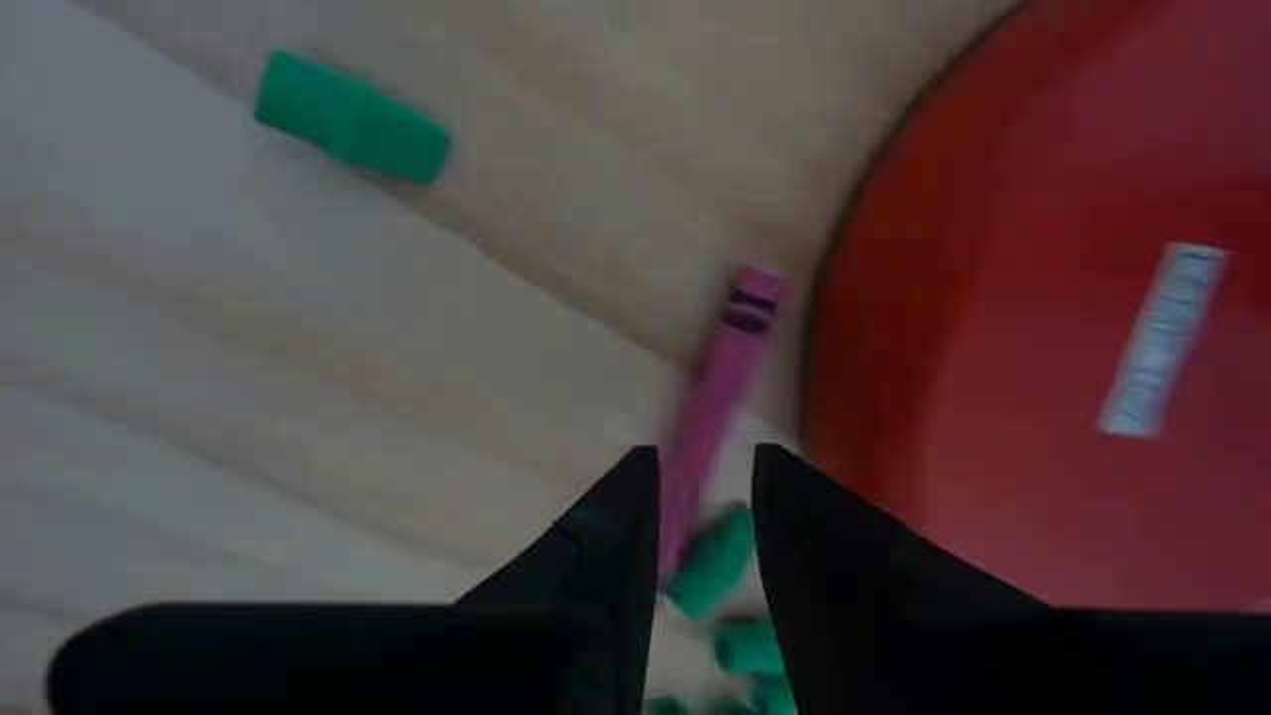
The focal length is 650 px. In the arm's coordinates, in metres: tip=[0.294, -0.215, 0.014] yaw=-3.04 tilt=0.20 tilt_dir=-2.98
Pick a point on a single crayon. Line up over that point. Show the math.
Single crayon: at (707, 404)
Where the gripper would land: (684, 433)
Offset right in the picture ≈ 0.004 m
Offset up in the picture ≈ 0.007 m
Picture right, in the arm's axes = (cos(yaw), sin(yaw)) = (cos(-3.04), sin(-3.04)) = (-0.995, -0.101)
Picture up, in the arm's axes = (-sin(yaw), cos(yaw)) = (0.101, -0.995)
Move = offset right · picture right + offset up · picture up = 0.004 · (-0.995, -0.101) + 0.007 · (0.101, -0.995) = (-0.003, -0.007) m
Target = tip + move = (0.294, -0.215) + (-0.003, -0.007) = (0.291, -0.222) m
Distance to move = √((-0.003)² + (-0.007)²) = 0.008 m
Already lined up (within 0.02 m)? 0.008 < 0.02, so yes
